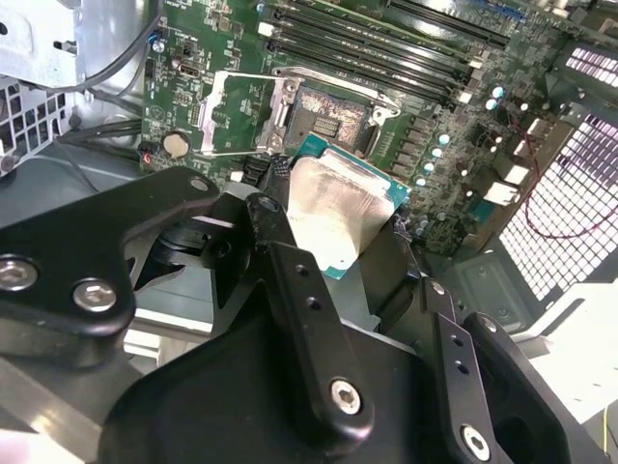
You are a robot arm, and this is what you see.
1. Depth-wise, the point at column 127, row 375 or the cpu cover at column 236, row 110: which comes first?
the point at column 127, row 375
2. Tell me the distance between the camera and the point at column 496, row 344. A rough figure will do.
roughly 103 millimeters
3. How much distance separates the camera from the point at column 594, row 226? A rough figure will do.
roughly 230 millimeters
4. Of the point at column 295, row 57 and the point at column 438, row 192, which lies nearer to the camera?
the point at column 295, row 57
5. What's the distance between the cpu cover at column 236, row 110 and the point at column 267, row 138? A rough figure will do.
roughly 33 millimeters
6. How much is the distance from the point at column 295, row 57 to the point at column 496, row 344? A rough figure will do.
roughly 241 millimeters
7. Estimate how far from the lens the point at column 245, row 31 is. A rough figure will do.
roughly 268 millimeters
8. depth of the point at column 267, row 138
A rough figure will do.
roughly 308 millimeters
